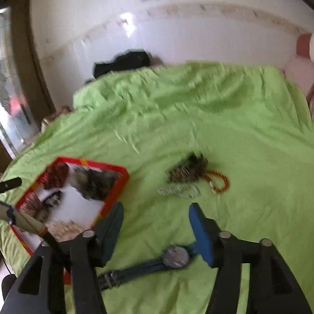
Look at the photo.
**Question:** what is the distance from camera to pixel (57, 110) minus the distance to the blue-strapped wristwatch seen at (173, 258)
Use m.
**Answer:** About 0.929 m

**Question:** the camera and pixel (218, 99) less than 0.22 m apart? Answer yes or no.
**Answer:** No

**Question:** What is the distance between the camera and the dark hair clip seen at (187, 168)? Use m.
**Answer:** About 0.280 m

**Question:** Who is nearer to the camera, pixel (190, 175) or pixel (103, 236)?
**Answer:** Pixel (103, 236)

**Question:** Ranking pixel (68, 122) and pixel (270, 159) by distance from the camera, which comes out farther?
**Answer:** Pixel (68, 122)

**Question:** Depth estimate for pixel (156, 217), please. Use m.
**Answer:** About 0.238 m

**Question:** Measure how far the dark hair clip seen at (187, 168) and pixel (270, 159) are from each other. Use m.
**Answer:** About 0.223 m

